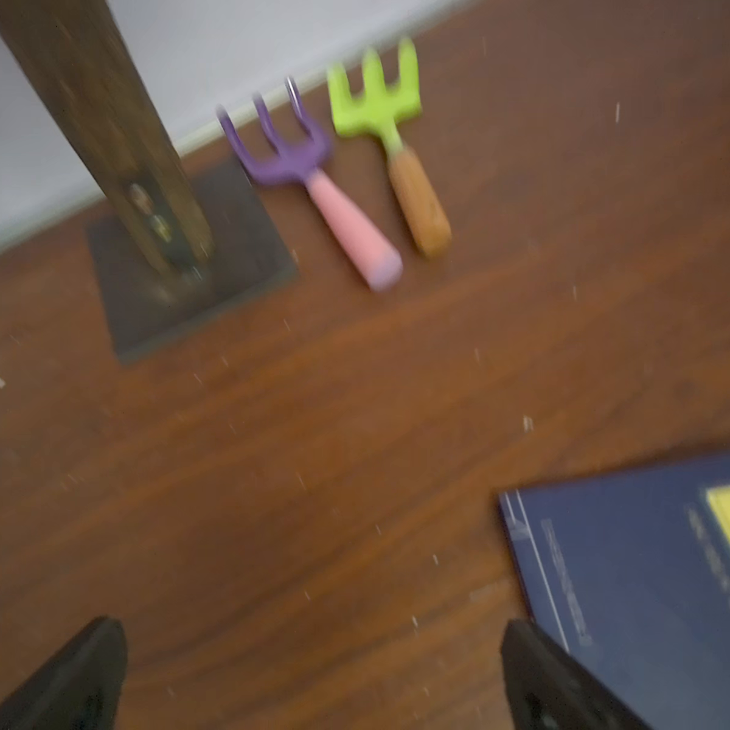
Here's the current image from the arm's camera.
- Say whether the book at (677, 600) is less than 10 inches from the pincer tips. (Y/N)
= Y
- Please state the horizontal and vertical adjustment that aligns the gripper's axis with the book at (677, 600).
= 6.5 inches right, then 3.0 inches down
